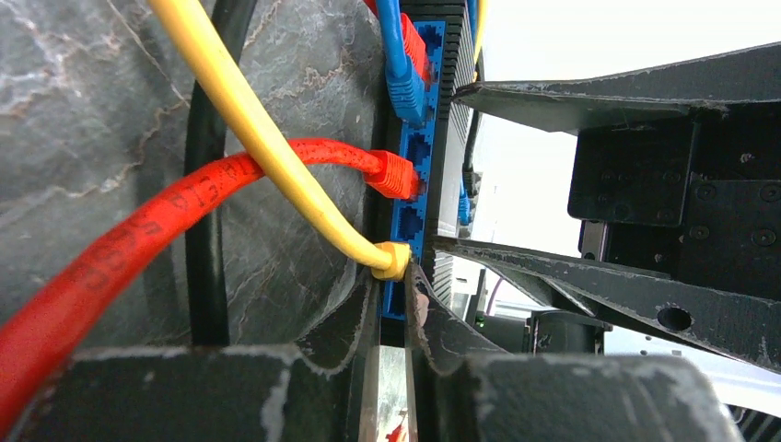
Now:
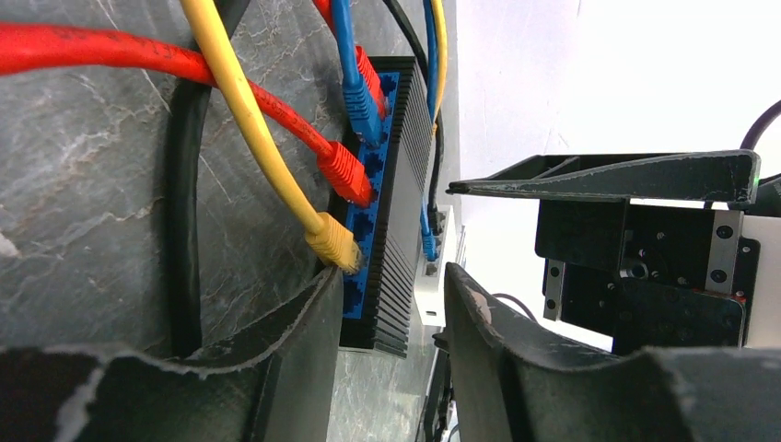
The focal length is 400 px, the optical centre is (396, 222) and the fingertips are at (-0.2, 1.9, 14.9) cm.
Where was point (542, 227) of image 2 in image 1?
[578, 180]
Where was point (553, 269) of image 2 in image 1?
[592, 228]
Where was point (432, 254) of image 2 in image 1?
[466, 218]
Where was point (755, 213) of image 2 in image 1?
out of view
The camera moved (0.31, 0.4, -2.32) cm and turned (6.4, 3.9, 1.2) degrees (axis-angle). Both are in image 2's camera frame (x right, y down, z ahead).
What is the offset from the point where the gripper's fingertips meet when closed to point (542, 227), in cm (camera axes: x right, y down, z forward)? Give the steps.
In image 1: (578, 180)
Lens distortion: small
Corrected for the turn = (578, 180) rotated by (-6.4, -3.9, -1.2) degrees = (545, 222)
Shift in y = 222 - 227 = -5 px, too small to triangulate
Depth by eye ≈ 23.8 cm
Right of the camera = (x - centre x) × depth / focal length = (542 - 396) × 23.8 / 400 = 8.7 cm
Down from the camera = (y - centre y) × depth / focal length = (227 - 222) × 23.8 / 400 = 0.3 cm
From the fingertips = (right, down, depth) - fingertips = (8.7, 0.3, 23.8) - (-0.2, 1.9, 14.9) = (8.9, -1.6, 8.9) cm
Between the fingers? no
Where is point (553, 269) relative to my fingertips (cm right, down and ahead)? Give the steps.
In image 1: (592, 228)
Lens distortion: small
Corrected for the turn = (592, 228) rotated by (-6.4, -3.9, -1.2) degrees = (561, 268)
Shift in x = 561 - 553 = 8 px, too small to triangulate
Depth by eye ≈ 24.0 cm
Right of the camera = (x - centre x) × depth / focal length = (553 - 396) × 24.0 / 400 = 9.4 cm
Down from the camera = (y - centre y) × depth / focal length = (269 - 222) × 24.0 / 400 = 2.8 cm
From the fingertips = (right, down, depth) - fingertips = (9.4, 2.8, 24.0) - (-0.2, 1.9, 14.9) = (9.6, 0.9, 9.1) cm
Between the fingers? no
